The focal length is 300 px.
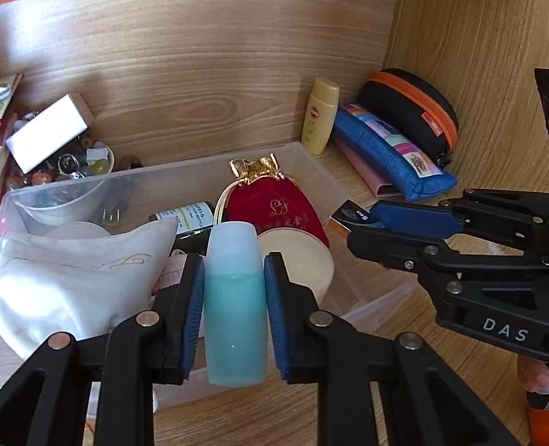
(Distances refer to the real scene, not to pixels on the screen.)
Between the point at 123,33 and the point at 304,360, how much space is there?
296 millimetres

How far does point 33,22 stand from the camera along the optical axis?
5.96 inches

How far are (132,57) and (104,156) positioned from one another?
0.344 ft

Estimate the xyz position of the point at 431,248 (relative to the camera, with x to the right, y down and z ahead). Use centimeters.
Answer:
(7.3, 1.4, 12.5)

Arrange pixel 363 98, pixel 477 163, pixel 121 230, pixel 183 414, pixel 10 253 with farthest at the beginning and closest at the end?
pixel 363 98 → pixel 477 163 → pixel 121 230 → pixel 183 414 → pixel 10 253

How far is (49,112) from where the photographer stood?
6.65 inches

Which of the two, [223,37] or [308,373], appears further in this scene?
[223,37]

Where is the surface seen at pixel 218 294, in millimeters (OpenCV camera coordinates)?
(-21, 28, 110)

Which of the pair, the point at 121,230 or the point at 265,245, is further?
the point at 121,230

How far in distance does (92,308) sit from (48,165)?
0.180 m

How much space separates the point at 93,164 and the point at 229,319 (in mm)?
202

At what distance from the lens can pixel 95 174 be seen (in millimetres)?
217

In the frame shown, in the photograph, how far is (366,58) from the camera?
390mm

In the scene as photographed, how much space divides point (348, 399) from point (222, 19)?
12.88 inches

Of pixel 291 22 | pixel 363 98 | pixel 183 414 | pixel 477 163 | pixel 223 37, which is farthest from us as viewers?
pixel 363 98

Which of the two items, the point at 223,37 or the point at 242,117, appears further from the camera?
the point at 242,117

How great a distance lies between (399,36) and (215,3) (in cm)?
29.0

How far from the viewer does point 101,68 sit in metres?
0.224

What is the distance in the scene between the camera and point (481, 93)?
0.957 ft

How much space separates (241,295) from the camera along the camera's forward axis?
0.358 feet

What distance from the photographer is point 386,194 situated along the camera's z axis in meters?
0.356

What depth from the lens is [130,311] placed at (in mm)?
103

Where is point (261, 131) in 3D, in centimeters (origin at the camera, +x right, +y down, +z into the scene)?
(-1.6, -12.2, 38.5)
